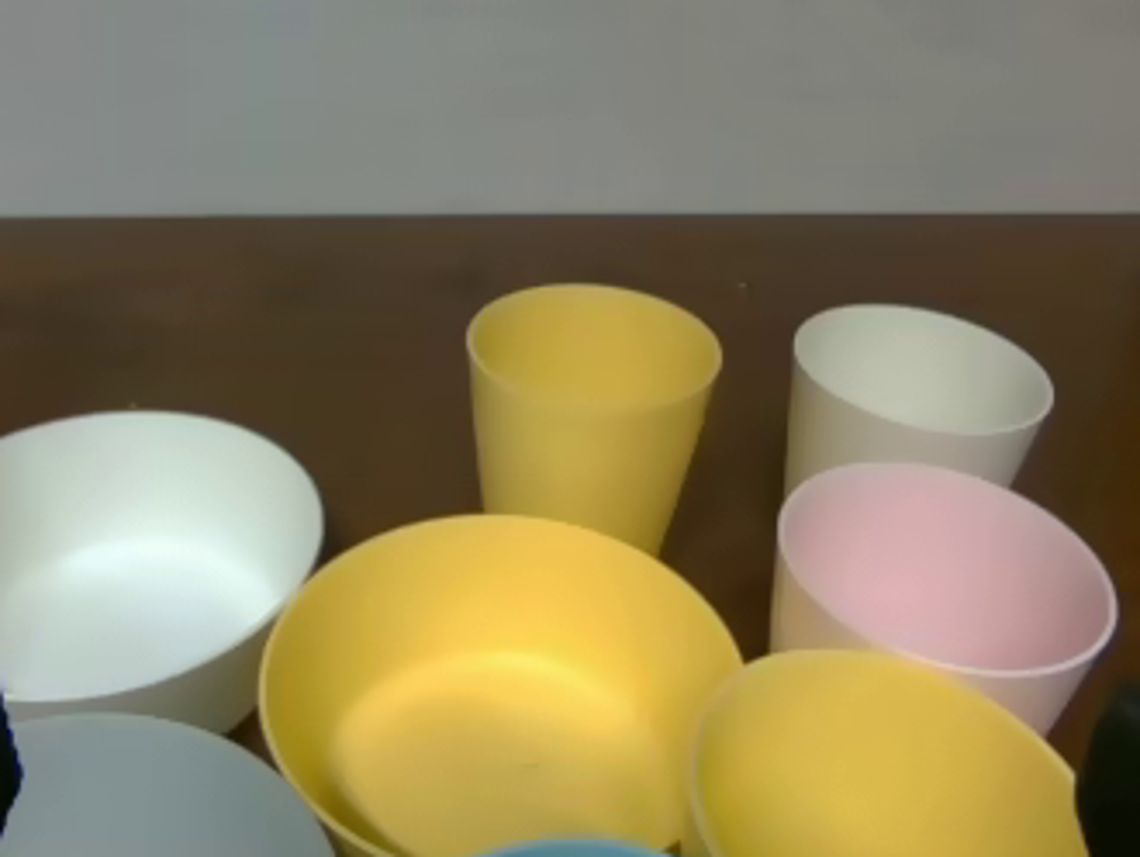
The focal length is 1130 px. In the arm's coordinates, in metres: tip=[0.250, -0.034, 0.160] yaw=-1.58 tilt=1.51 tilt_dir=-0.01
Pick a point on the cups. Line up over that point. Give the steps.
Cups: pixel (592, 409)
Going straight down, the gripper lands: below the image
Offset right in the image ≈ 0.017 m
Offset up in the image ≈ 0.200 m
Image right, in the arm's axes = (cos(yaw), sin(yaw)) = (cos(-1.58), sin(-1.58)) = (-0.009, -1.000)
Image up, in the arm's axes = (-sin(yaw), cos(yaw)) = (1.000, -0.009)
Move = offset right · image right + offset up · image up = 0.017 · (-0.009, -1.000) + 0.200 · (1.000, -0.009) = (0.200, -0.019) m
New position = tip + move = (0.250, -0.034) + (0.200, -0.019) = (0.450, -0.053) m
Distance to move = √(0.200² + (-0.019)²) = 0.201 m
Already lined up (within 0.02 m)? 0.201 ≥ 0.02, so no
